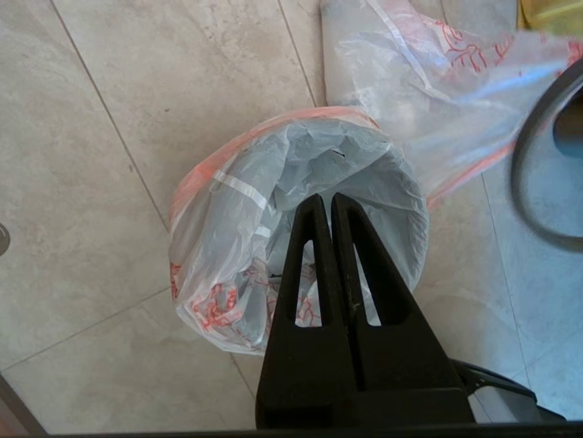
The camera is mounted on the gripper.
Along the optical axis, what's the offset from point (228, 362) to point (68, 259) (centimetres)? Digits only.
-9.9
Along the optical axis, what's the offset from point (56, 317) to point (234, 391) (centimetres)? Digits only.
10.9
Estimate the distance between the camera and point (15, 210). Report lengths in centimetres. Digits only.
56.6
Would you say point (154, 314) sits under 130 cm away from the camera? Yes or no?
Yes.
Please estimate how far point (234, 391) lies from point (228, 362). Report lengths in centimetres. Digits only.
6.1
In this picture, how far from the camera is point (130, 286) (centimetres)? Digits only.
62.7
